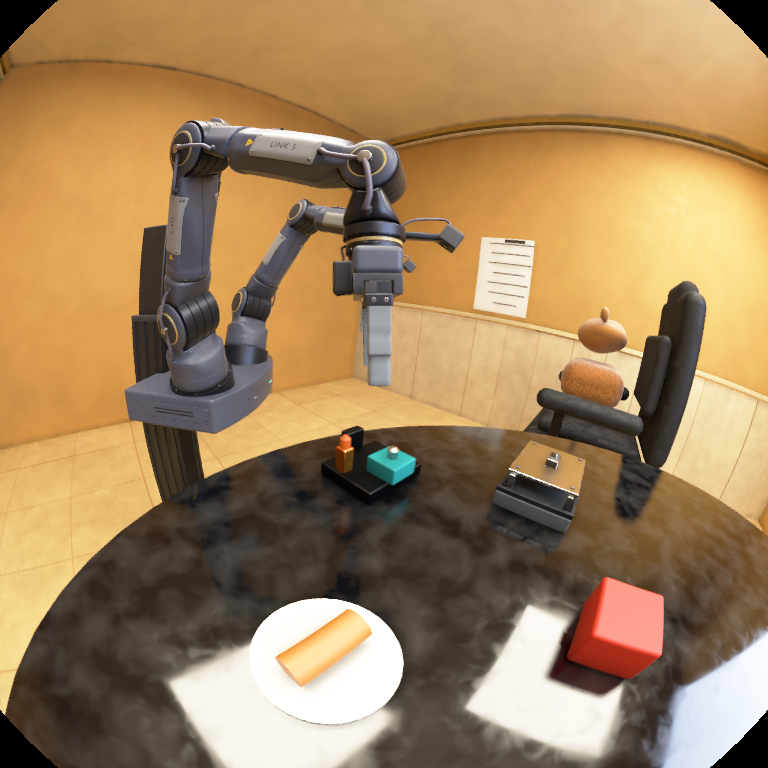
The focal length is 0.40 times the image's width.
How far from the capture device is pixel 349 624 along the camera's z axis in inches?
6.75

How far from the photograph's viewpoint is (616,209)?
63.69 inches

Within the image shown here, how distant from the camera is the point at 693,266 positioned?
1296 mm

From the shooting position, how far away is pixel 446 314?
2.826 meters

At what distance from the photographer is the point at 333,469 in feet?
1.355

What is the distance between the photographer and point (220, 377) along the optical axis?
597 mm

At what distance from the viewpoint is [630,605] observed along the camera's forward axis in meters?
0.156

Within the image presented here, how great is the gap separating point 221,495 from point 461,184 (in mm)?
3116

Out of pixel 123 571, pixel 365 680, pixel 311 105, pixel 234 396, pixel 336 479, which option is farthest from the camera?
pixel 311 105

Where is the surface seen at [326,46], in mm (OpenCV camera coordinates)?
(-422, -2476, 1193)

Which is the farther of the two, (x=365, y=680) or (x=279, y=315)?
(x=279, y=315)

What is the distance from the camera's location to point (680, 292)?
0.875 m

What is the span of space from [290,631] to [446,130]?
3.628 meters

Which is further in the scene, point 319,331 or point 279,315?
point 319,331

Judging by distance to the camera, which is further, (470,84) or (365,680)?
(470,84)

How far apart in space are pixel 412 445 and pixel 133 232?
2.461 m

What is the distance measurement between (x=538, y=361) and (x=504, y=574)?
7.842ft

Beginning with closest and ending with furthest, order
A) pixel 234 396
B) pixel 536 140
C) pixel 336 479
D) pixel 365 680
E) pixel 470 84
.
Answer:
pixel 365 680
pixel 336 479
pixel 234 396
pixel 470 84
pixel 536 140

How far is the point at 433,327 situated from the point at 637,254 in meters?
2.025

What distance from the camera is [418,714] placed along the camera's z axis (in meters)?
0.124

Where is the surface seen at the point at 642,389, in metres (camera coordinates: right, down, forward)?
(1.294, 0.028, 1.133)

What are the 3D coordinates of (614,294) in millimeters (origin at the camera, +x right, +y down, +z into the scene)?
(1781, -691, 1803)

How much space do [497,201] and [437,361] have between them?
1.665 m
